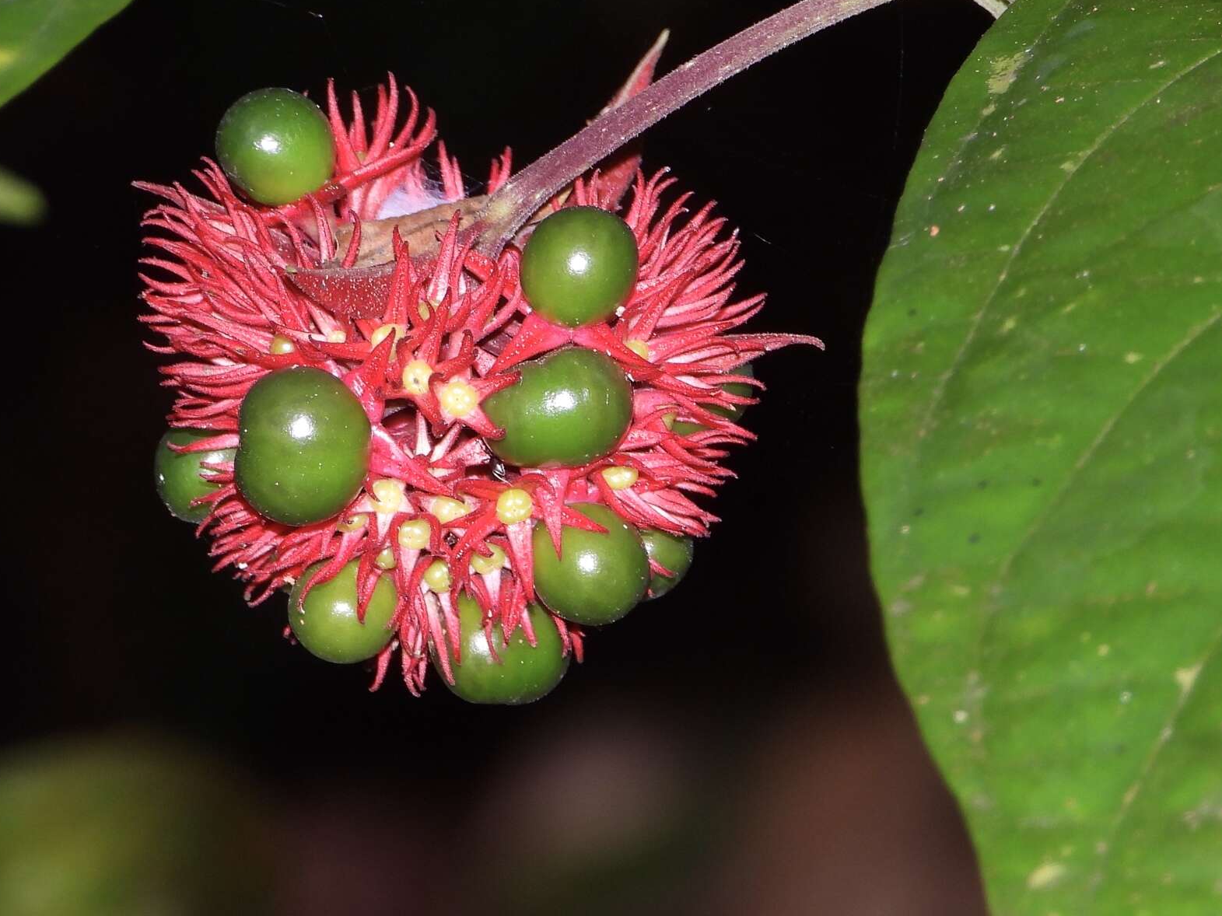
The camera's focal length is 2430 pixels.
Prompt: Of the surface at [211, 456] and the surface at [917, 579], which lies nearer to the camera?
Response: the surface at [917, 579]

Prompt: Verify: the surface at [726, 372] has smaller depth from the camera than the surface at [901, 361]. True or false?
Response: false

Prompt: How far does the camera sit from the red flower structure?
Response: 12.8 cm

Prompt: Calculate the distance from the surface at [211, 456] to the round green fruit at [301, 446].
Response: 1.9 cm

Prompt: Give me the range from the camera to the round green fruit at [301, 446].
Response: 12.2 cm

Prompt: How long would a straight line from the surface at [726, 372] to the red flower structure at [446, 386] be?
Response: 1.8 cm

